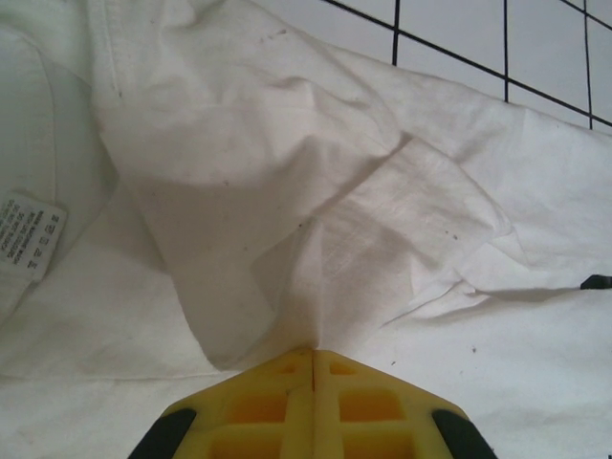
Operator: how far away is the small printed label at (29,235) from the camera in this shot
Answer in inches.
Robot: 6 inches
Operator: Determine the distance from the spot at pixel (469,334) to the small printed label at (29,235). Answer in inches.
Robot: 9 inches
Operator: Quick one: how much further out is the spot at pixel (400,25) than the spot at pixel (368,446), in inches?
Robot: 7 inches
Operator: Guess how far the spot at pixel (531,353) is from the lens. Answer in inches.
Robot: 10 inches
